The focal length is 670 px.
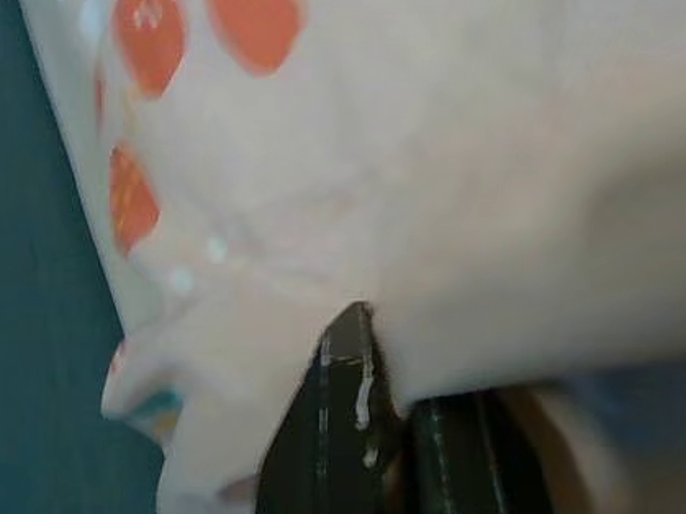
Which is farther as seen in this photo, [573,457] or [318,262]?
[318,262]

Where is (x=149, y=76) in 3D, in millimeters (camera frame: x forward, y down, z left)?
(157, -44, 47)

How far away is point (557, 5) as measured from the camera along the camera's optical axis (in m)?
0.081

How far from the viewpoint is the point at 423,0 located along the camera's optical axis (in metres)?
0.099

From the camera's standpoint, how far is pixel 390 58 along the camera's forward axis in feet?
0.343

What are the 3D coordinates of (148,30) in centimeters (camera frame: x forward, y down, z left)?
(15.6, -5.5, 4.7)

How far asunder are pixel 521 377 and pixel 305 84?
0.069 meters

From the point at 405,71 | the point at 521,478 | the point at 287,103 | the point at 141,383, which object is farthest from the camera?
the point at 141,383

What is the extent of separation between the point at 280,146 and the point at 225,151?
1.8 cm

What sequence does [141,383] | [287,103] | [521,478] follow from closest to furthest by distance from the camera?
[521,478] < [287,103] < [141,383]

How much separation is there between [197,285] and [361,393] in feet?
0.246

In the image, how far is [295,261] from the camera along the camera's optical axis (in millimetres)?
125

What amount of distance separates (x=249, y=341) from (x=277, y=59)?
0.054 metres

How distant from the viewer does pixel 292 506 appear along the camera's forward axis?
71 mm

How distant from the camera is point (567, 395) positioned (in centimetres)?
7.5

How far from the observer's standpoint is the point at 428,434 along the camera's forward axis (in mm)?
75

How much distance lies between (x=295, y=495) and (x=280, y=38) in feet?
0.278

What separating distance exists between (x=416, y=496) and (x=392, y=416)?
0.034 feet

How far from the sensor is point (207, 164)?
0.469 ft

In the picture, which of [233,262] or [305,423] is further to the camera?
[233,262]

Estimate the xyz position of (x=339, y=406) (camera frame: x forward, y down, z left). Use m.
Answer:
(0.078, 0.017, 0.000)

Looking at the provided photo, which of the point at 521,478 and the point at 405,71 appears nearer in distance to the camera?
the point at 521,478

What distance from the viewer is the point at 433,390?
0.080 metres
